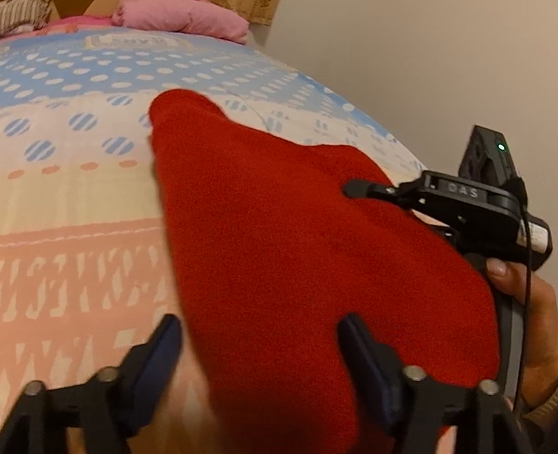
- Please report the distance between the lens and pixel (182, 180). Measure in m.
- 0.160 meters
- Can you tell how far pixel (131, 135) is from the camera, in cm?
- 22.8 centimeters
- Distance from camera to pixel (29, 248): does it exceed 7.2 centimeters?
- yes
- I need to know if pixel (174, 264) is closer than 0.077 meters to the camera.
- no
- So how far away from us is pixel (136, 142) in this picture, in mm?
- 221 millimeters
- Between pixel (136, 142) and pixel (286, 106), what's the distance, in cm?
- 30.3 centimeters
